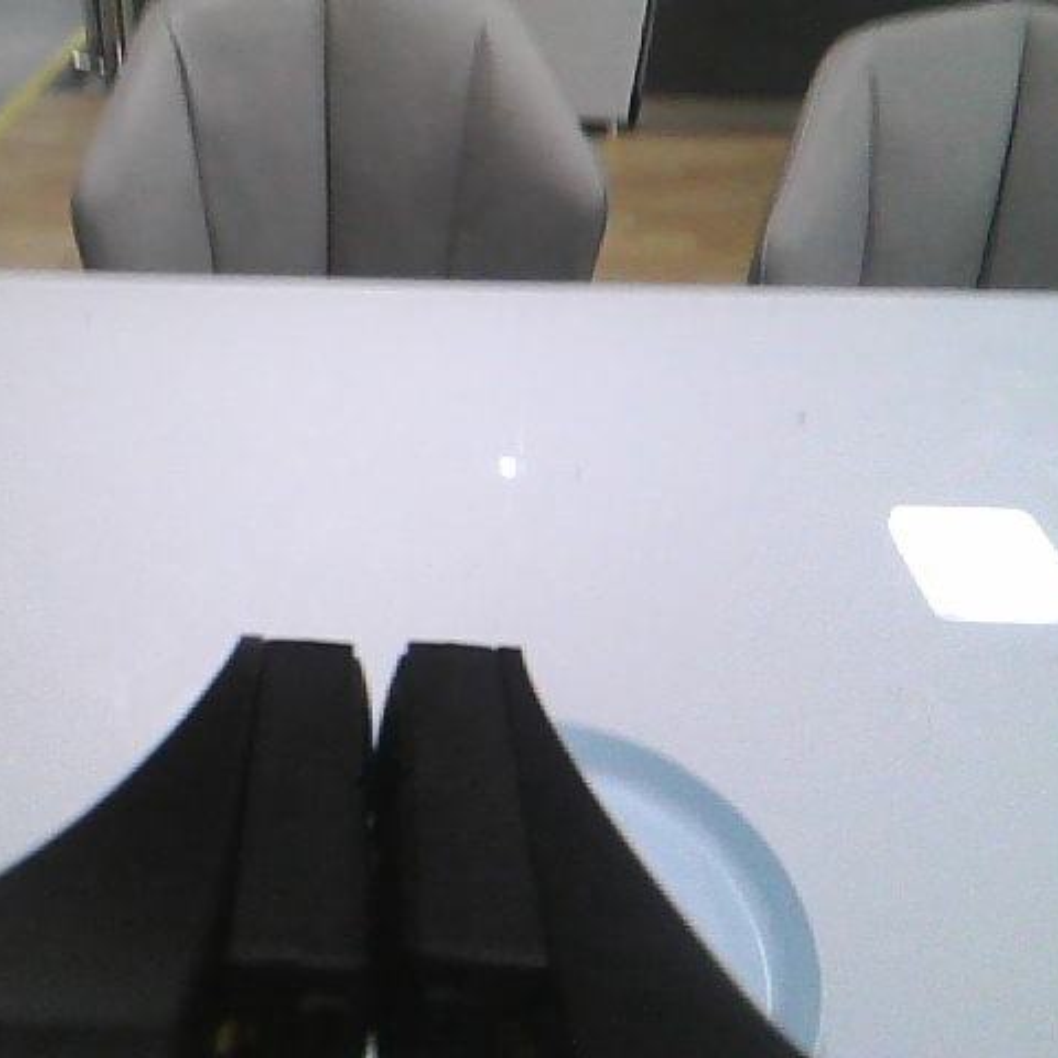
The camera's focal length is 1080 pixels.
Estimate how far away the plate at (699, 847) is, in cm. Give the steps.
Physical size ≈ 12.3 cm
Edge pixels: (620, 739), (819, 1004)
Apparent size = √((819 − 620)² + (1004 − 739)²) = 331 px
Depth = focal length × physical size ÷ apparent size = 1080 × 12.3 ÷ 331 = 40.1 cm
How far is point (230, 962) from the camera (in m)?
0.07
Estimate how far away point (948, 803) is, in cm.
46.4
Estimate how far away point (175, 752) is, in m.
0.09
